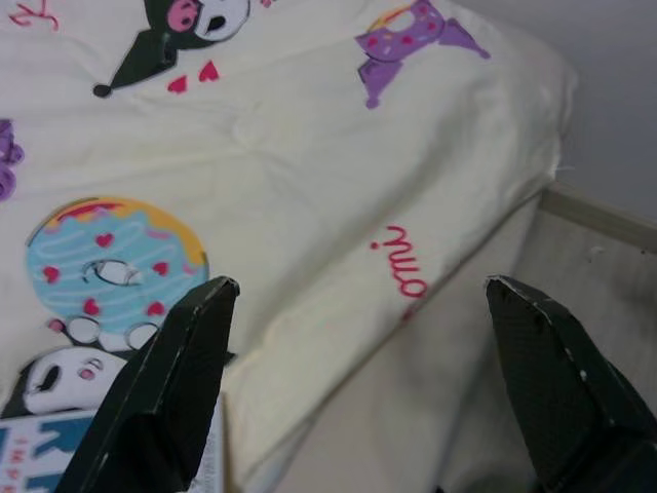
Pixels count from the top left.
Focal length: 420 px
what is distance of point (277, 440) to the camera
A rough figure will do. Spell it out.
thirty-one centimetres
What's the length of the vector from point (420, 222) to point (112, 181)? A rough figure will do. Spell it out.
twenty-six centimetres
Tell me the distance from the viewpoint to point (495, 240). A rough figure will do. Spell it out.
forty centimetres
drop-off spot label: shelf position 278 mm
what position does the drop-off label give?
278 mm
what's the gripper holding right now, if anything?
nothing, it's empty
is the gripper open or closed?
it's open, with the two fingers well apart.
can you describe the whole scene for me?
a white fabric cover with cartoon characters, a blue donut and little hearts printed on it fills most of the view, with its edge hanging down towards a greyish floor. two dark gripper fingers come in from the bottom, and part of a flat item with blue and white printing shows at the lower left. there's a plain grey wall at the upper right.
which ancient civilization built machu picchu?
the inca built it in the 15th century.
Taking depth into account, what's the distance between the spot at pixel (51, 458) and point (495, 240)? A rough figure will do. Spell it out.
forty centimetres
